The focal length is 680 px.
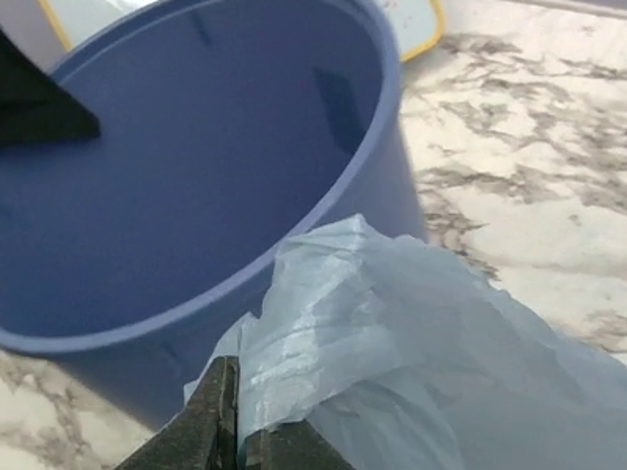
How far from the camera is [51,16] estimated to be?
66.1cm

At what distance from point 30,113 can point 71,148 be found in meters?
0.032

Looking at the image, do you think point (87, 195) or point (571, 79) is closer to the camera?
point (87, 195)

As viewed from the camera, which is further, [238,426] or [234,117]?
[234,117]

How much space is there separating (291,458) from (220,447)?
0.012 metres

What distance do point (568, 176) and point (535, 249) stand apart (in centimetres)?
8.1

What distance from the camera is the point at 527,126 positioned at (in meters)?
0.646

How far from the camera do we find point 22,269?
35.1 centimetres

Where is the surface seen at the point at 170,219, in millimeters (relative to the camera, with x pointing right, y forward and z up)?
(-95, 448, 10)

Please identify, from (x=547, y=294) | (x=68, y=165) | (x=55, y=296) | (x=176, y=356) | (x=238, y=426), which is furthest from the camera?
(x=547, y=294)

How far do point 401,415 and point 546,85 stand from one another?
2.005ft

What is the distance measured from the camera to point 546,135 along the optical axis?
63.5 centimetres

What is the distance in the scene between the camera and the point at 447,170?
0.639 metres

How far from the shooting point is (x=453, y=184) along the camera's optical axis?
2.056ft

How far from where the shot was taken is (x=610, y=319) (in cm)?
50.8

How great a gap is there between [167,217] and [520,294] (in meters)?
0.281

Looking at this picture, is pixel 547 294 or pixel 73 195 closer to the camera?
pixel 73 195

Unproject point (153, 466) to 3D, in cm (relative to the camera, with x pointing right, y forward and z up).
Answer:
(-2.0, 8.3, -2.9)

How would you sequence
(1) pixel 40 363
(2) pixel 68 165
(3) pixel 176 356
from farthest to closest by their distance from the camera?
(1) pixel 40 363 > (2) pixel 68 165 > (3) pixel 176 356

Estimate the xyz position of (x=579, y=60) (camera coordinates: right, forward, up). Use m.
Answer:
(0.255, 0.682, 0.167)

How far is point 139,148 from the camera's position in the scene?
0.432m

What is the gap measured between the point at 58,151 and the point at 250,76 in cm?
12.2

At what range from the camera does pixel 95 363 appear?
0.784 feet
